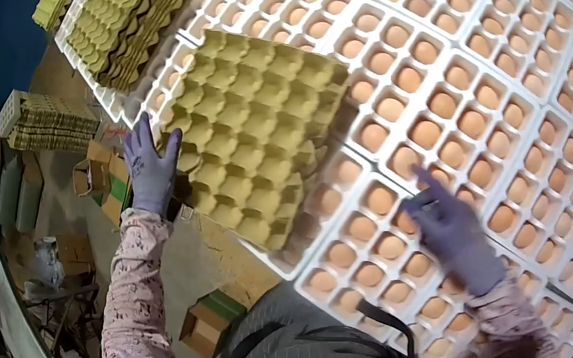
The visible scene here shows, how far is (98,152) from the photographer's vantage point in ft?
4.71

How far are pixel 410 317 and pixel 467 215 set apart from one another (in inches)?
9.40

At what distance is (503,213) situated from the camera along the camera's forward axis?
1.303 ft

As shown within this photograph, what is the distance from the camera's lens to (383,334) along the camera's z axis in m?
0.45

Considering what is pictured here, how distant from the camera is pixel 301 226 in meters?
0.52

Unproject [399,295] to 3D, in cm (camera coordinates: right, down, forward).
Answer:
(18.5, 20.4, 47.0)

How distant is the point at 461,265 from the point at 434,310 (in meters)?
0.20

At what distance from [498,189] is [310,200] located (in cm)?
30.7

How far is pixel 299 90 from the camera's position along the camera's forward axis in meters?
0.43

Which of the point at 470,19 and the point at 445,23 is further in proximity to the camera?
the point at 445,23

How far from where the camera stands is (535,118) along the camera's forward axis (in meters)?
0.36

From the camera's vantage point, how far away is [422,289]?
422 mm

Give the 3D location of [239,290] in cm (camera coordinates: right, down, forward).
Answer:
(-25.9, 58.8, 153.2)

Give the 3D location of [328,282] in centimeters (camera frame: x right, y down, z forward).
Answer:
(6.9, 18.3, 51.2)

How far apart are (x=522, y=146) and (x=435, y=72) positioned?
0.19 m

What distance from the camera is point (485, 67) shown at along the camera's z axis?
0.39m

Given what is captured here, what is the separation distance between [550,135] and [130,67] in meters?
0.86

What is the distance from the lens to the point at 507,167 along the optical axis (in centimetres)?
38.1

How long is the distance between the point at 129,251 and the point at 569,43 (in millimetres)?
789
